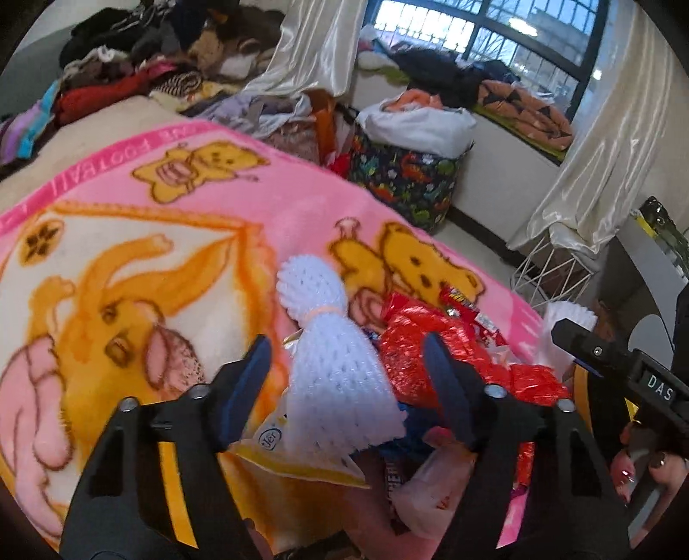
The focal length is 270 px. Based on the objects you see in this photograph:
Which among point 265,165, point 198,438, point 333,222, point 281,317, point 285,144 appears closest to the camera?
point 198,438

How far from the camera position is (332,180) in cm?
38.0

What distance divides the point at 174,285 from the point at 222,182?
0.620 ft

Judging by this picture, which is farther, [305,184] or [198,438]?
[305,184]

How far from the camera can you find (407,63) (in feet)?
3.704

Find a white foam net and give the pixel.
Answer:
(332, 366)

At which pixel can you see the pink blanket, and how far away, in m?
(172,224), 0.250 m

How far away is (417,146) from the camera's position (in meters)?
0.901

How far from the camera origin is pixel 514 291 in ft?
3.872

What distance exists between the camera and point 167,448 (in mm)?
105

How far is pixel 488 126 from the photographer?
3.462 ft

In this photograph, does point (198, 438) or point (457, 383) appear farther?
point (457, 383)

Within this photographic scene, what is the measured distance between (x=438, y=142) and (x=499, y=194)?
58.3cm

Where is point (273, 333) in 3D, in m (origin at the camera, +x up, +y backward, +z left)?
(-0.045, -0.194, 0.054)

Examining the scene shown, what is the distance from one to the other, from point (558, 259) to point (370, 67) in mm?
1452

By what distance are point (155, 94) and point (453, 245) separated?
1.736 m

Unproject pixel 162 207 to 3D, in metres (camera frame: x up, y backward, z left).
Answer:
(0.082, -0.266, 0.226)

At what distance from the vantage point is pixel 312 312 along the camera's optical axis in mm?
159

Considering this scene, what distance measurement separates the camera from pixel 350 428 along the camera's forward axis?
0.105m
